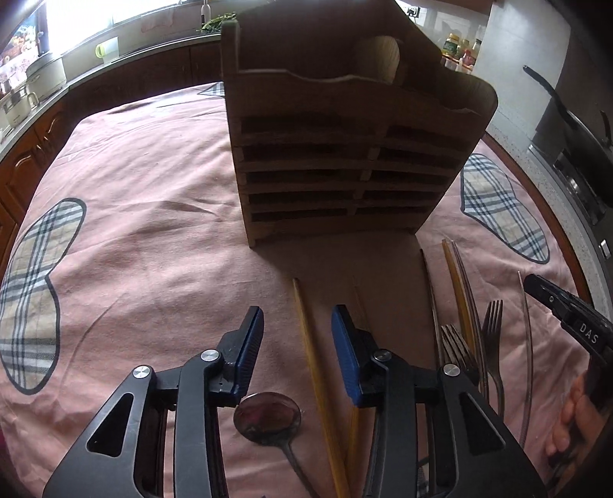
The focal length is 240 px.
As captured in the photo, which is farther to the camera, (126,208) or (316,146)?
(126,208)

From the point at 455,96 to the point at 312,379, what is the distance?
0.194 meters

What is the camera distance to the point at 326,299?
144 mm

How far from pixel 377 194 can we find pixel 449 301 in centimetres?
9.9

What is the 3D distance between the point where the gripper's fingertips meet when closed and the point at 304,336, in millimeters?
15

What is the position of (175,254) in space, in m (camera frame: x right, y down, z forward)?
(-0.082, 0.002, 0.149)

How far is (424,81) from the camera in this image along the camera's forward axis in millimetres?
113

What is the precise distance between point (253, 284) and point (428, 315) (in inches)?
4.77

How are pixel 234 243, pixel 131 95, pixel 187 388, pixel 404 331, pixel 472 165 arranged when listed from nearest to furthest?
pixel 187 388 < pixel 404 331 < pixel 234 243 < pixel 472 165 < pixel 131 95

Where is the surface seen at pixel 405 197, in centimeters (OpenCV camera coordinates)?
(7.4, -3.6, 14.3)

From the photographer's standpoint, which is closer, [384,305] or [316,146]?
[316,146]

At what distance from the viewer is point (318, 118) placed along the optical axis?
0.293ft

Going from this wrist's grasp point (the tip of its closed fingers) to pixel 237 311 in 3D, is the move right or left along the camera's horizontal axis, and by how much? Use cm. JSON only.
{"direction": "left", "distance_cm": 3.4}

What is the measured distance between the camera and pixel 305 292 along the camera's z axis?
14.6cm

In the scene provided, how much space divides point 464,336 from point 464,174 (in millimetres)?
224

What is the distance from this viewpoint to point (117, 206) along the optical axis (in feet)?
0.551

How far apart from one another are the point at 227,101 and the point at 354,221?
11.2 cm

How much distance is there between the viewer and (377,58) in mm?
78

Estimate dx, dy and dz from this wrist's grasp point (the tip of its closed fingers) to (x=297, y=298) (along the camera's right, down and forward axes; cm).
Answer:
(0.2, -0.6, 1.1)

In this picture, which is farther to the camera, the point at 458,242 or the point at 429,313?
the point at 458,242

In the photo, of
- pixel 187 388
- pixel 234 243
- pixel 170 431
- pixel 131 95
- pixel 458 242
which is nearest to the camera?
pixel 187 388

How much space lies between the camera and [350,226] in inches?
6.43

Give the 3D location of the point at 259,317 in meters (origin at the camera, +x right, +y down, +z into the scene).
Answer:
(-0.017, 0.032, 0.110)

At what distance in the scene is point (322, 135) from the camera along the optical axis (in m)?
0.097

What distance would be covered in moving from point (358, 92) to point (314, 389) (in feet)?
0.482

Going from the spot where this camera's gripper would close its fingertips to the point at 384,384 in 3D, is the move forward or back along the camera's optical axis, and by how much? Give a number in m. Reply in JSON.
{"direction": "back", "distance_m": 0.065}

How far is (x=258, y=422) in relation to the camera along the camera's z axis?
9.4 centimetres
